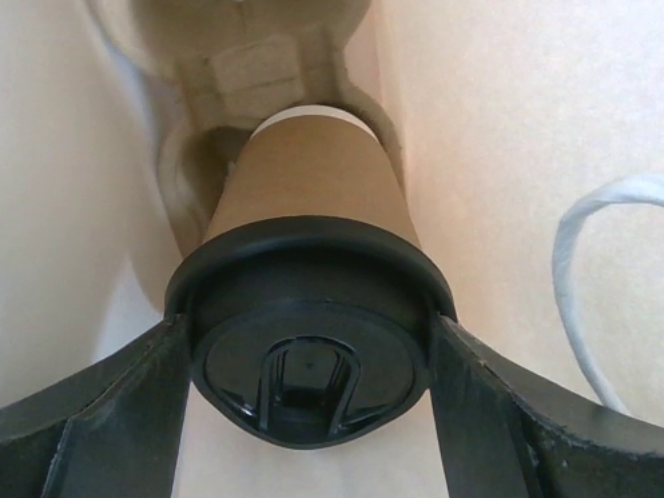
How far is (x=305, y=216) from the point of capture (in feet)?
0.451

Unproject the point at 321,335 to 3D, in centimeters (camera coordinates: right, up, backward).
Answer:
(-0.3, -2.2, -13.4)

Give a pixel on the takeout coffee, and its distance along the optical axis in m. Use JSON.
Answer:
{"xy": [305, 279], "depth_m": 0.130}

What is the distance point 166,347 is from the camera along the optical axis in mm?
117

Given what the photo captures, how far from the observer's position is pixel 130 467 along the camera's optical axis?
0.096 m

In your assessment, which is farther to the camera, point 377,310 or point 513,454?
point 377,310

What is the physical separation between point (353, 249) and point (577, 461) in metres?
0.078

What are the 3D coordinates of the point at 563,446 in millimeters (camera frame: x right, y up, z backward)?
(30, -26, -69)

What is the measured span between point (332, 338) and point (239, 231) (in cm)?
3.7

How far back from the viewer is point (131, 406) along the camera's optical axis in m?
0.096

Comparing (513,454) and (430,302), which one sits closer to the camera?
(513,454)

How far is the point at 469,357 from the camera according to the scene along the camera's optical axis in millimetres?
111

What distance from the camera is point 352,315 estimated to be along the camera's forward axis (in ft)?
0.423

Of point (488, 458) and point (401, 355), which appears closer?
point (488, 458)

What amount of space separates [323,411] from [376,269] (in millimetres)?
47

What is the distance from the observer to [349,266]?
0.438 feet

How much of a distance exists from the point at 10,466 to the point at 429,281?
0.105 metres

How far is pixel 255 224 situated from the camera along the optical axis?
0.138m
